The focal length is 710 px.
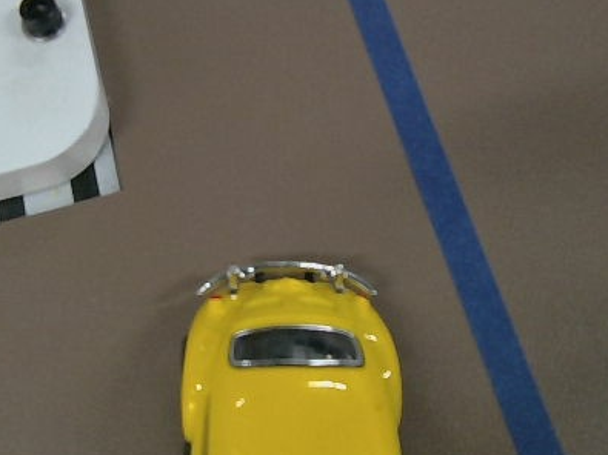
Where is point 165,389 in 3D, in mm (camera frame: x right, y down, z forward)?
(-35, 42, 181)

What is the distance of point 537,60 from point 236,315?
0.12 meters

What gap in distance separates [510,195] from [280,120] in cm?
6.7

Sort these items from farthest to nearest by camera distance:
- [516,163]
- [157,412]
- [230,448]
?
1. [516,163]
2. [157,412]
3. [230,448]

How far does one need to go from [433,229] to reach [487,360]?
3.6 cm

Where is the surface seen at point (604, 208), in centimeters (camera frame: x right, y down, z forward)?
(8.0, -0.5, 20.0)

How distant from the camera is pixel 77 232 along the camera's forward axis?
7.65 inches

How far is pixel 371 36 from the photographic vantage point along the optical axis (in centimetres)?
21.5

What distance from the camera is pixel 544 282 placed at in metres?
0.19

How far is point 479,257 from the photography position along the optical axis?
19.4cm

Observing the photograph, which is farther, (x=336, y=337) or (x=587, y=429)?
(x=587, y=429)

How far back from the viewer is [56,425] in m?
0.18

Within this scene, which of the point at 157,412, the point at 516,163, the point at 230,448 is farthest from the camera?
the point at 516,163

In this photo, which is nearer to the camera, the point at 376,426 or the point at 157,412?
the point at 376,426

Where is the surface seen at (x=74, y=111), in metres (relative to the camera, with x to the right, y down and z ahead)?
(-0.064, -0.033, 0.193)

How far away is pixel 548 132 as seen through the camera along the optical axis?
206 millimetres

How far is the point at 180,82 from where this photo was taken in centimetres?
21.0

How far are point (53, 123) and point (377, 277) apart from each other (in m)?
0.10

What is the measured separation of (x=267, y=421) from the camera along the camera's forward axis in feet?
0.48

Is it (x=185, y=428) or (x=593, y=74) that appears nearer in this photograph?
(x=185, y=428)

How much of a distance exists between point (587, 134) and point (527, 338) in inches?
2.42

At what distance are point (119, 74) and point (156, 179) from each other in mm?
37

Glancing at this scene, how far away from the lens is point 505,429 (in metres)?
0.18
